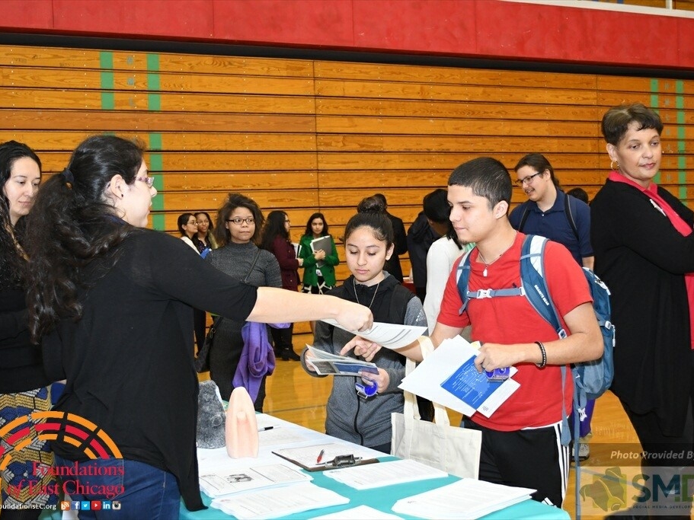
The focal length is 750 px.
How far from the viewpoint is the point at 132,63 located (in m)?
8.89

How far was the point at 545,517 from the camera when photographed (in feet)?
6.14

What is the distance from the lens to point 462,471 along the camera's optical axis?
2283 mm

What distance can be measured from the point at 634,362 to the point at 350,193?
760cm

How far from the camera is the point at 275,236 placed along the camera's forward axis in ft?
29.0

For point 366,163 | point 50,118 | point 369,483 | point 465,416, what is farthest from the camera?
point 366,163

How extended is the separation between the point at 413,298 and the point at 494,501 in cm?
112

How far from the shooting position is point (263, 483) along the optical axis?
7.17ft

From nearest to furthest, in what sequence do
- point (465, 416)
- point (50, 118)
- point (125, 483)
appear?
point (125, 483), point (465, 416), point (50, 118)

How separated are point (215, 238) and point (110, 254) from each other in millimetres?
3461

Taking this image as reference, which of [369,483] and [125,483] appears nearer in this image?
[125,483]

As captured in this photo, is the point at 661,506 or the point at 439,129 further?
the point at 439,129

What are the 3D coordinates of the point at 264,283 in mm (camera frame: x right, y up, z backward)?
(-547, -157, -5004)

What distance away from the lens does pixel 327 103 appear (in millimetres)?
9979

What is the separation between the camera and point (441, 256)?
501 cm

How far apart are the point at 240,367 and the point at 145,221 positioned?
9.22 feet

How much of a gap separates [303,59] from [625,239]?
7622 millimetres

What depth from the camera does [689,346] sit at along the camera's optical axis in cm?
271

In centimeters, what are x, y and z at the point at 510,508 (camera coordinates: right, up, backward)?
(42, -64, -194)

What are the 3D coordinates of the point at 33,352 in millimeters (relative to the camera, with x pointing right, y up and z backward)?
(-1154, -340, -2782)

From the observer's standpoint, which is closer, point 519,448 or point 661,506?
point 519,448

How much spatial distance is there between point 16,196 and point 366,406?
5.06 ft

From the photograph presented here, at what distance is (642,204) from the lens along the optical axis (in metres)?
2.73
